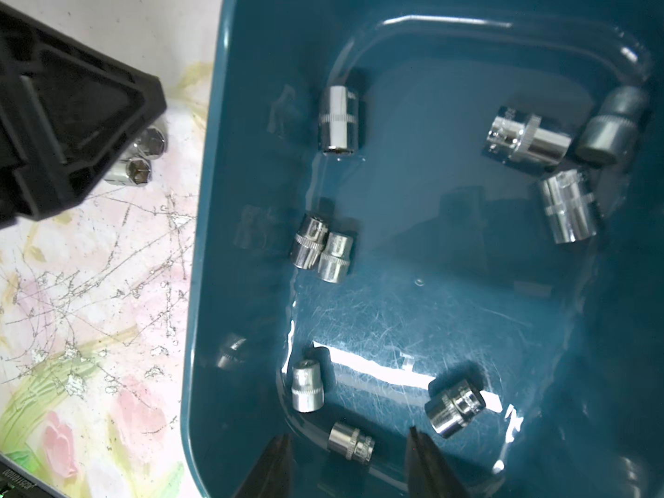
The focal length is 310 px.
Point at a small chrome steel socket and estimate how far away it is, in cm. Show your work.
Pixel: (450, 411)
Opposite edges: (431, 423), (479, 392)
Size in pixels = sqrt((479 - 431)^2 + (423 - 392)^2) = 57 px
True size: about 2.8 cm
Depth = focal length * true size / size in pixels = 310 * 2.8 / 57 = 15.2 cm
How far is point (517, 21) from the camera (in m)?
0.128
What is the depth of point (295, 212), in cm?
16.8
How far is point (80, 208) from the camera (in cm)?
24.1
